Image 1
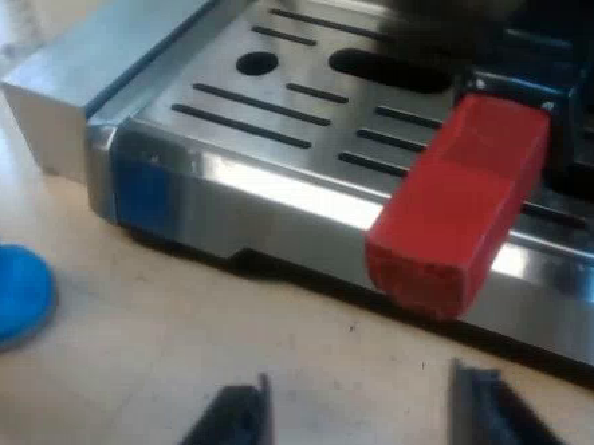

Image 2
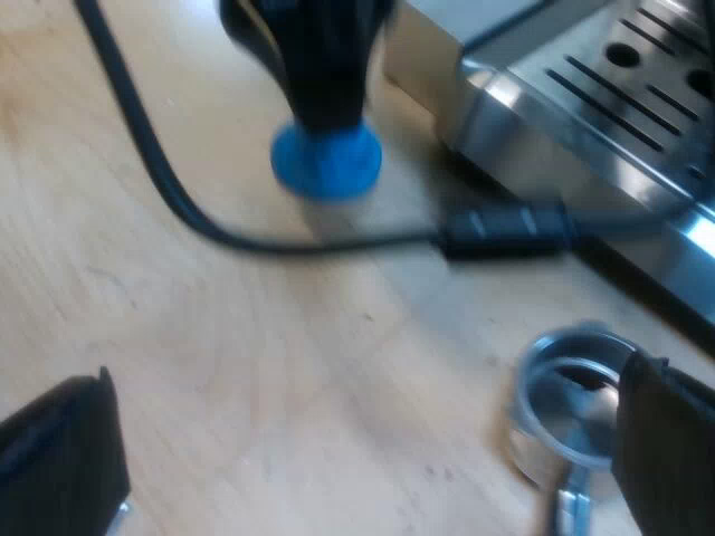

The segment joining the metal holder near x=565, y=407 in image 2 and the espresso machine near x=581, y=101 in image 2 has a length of 140 mm.
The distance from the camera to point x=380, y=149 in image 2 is 318 mm.
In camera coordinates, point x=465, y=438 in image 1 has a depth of 118 mm.
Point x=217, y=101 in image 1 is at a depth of 361 mm.
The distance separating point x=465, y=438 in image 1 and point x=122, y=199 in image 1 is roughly 270 mm.
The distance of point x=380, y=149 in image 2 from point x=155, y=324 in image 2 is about 128 mm.
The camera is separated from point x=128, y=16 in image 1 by 432 mm.
